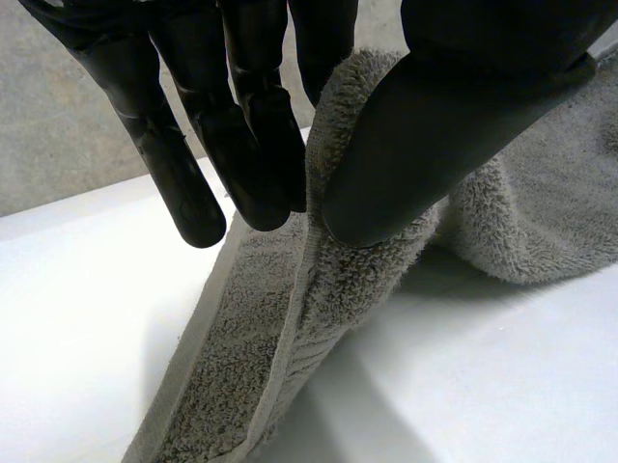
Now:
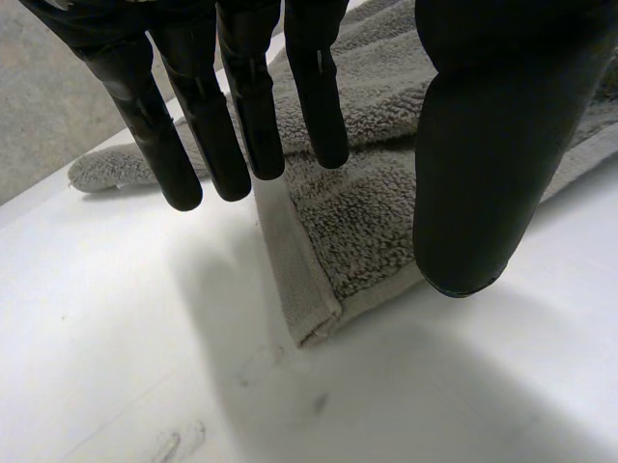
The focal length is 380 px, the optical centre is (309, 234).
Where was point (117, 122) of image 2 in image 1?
[137, 168]
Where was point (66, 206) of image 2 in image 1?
[54, 243]
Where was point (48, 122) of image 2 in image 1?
[76, 154]
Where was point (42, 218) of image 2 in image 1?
[28, 248]
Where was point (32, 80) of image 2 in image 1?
[75, 117]
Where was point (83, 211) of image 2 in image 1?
[64, 255]
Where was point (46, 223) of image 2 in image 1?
[30, 255]
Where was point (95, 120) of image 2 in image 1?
[118, 162]
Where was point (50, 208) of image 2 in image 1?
[41, 240]
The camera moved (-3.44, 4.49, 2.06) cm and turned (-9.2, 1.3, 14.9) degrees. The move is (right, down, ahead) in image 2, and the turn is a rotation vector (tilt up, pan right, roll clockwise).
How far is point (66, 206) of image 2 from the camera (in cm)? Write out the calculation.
Match in image 1: (54, 243)
Lens distortion: small
Without the rotation = (54, 243) rotated by (9.2, -1.3, -14.9) degrees = (46, 250)
Shift in y = 250 - 206 = 44 px
Pixels from centre = 250 - 234 = 16 px
Depth = (focal length * move down - pixels from centre * move ahead) / shift = (380 * 4.49 - 16 * 2.06) / 44 = (1706.2 - 32.96) / 44 = 1673.24 / 44 = 38.0 cm
